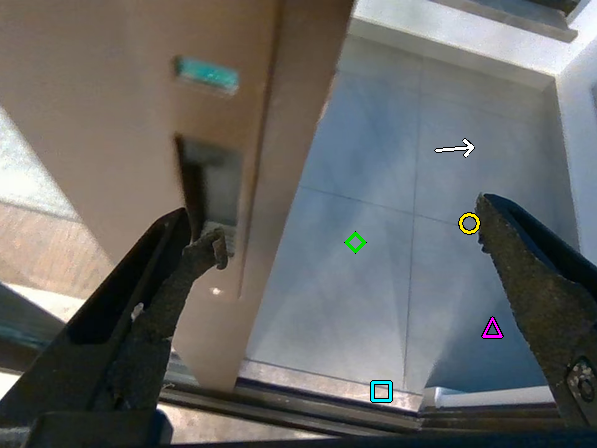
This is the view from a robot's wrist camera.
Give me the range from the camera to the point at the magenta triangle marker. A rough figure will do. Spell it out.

One hundred forty-six centimetres.

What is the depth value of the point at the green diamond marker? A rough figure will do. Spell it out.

One hundred forty-eight centimetres.

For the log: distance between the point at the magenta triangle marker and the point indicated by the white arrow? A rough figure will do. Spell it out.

Eighty-two centimetres.

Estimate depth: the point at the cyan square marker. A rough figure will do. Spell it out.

One hundred twenty-eight centimetres.

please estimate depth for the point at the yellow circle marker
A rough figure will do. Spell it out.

One hundred fifty-six centimetres.

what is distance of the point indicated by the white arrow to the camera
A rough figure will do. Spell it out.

One hundred eighty-one centimetres.

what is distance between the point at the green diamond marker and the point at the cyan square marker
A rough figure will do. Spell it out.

Fifty-two centimetres.

